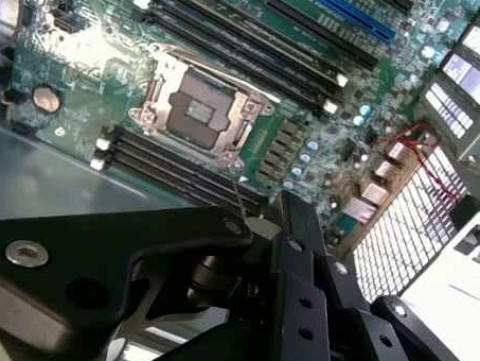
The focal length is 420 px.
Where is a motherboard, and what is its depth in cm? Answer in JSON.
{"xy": [228, 91], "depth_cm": 32.0}
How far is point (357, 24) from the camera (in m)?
0.290
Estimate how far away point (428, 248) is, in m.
0.242
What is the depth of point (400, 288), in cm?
25.0
